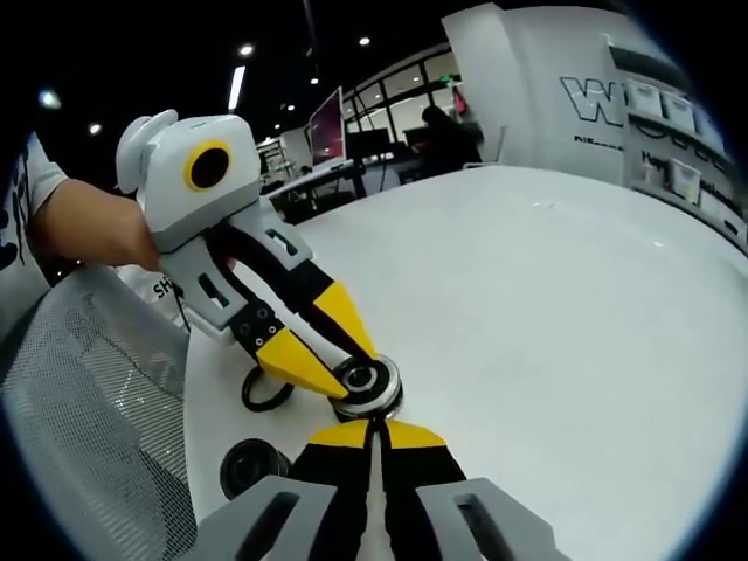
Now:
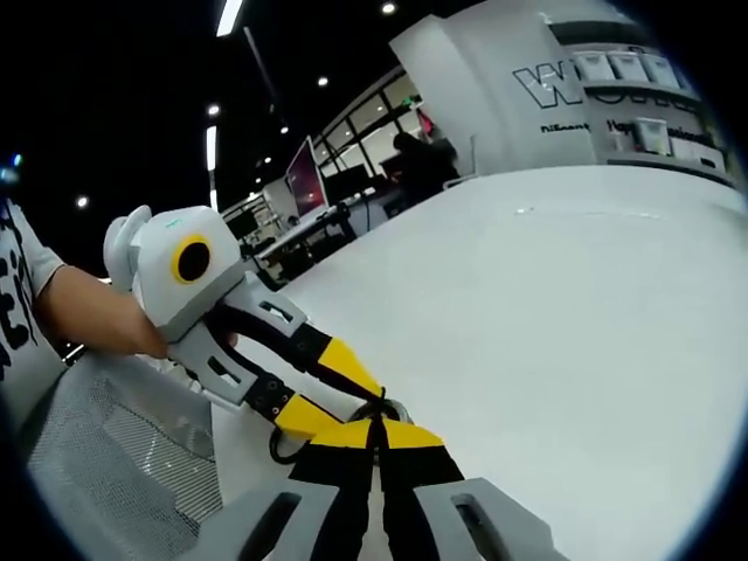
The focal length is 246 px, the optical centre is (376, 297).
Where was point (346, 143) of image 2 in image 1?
[374, 105]
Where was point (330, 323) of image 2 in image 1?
[333, 268]
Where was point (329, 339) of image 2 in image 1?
[330, 282]
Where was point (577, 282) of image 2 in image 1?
[589, 285]
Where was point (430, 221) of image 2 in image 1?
[447, 194]
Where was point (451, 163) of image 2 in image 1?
[476, 146]
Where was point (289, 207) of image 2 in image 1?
[303, 157]
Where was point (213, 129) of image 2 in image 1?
[241, 69]
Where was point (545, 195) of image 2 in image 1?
[567, 198]
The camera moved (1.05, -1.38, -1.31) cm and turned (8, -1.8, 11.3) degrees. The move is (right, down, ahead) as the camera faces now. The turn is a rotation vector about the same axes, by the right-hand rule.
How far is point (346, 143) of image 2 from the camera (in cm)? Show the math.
In image 1: (374, 105)
Lens distortion: too large to triangulate
Depth ≈ 360.8 cm
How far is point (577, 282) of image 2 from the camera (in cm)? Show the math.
In image 1: (589, 285)
Lens distortion: too large to triangulate
Depth ≈ 17.5 cm
